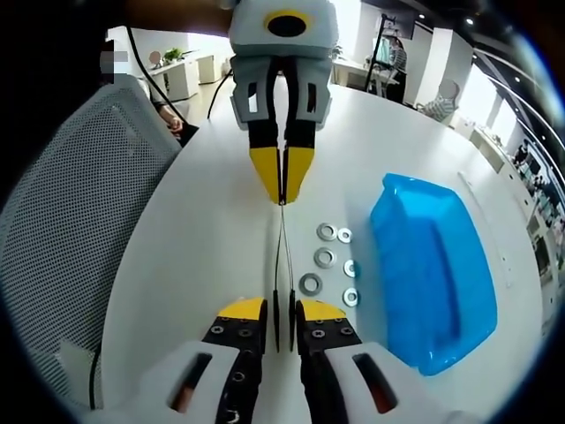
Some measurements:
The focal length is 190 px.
<question>Give an estimate of the distance between the point at [135, 159] and the point at [352, 135].
A) 0.343 meters
B) 1.282 meters
C) 0.664 meters
D) 2.476 meters</question>
<answer>A)</answer>
<question>Along the viewing direction, how far away is the point at [403, 94]?
A) 1.566 meters
B) 0.476 meters
C) 0.864 meters
D) 0.263 meters</question>
<answer>A)</answer>
<question>Is it more than 6 meters from the camera to the point at [209, 92]?
A) Yes
B) No</question>
<answer>B)</answer>
<question>i need the depth for the point at [352, 135]
A) 0.069 meters
B) 0.143 meters
C) 0.295 meters</question>
<answer>C)</answer>
<question>Which object has the greater depth, the point at [431, 160] or the point at [325, 193]?
A) the point at [325, 193]
B) the point at [431, 160]</question>
<answer>B)</answer>
